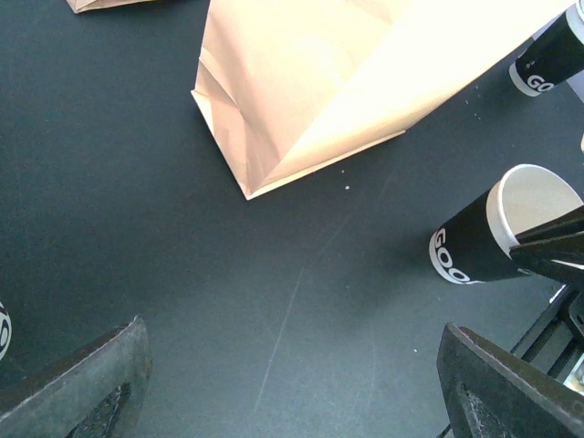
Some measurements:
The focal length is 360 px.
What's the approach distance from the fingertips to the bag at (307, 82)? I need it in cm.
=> About 12.6 centimeters
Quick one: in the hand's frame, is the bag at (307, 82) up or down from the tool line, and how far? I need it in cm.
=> 5.6 centimeters up
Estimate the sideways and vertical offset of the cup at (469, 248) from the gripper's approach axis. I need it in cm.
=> 14.6 centimeters to the right, 7.9 centimeters down
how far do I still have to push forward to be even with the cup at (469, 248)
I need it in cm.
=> About 19.1 centimeters
